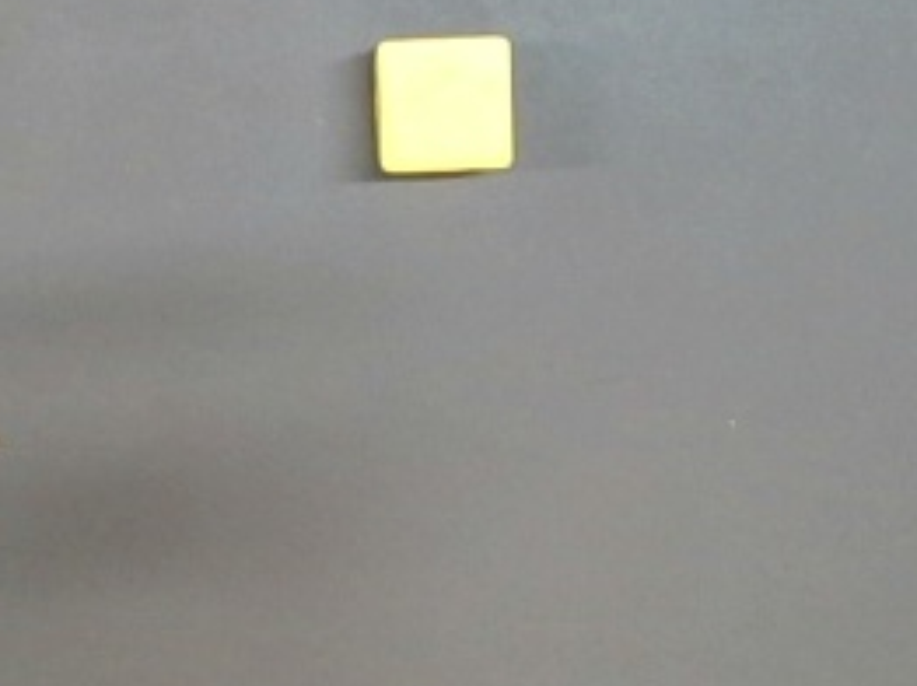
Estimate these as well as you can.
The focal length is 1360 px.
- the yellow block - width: 2 inches.
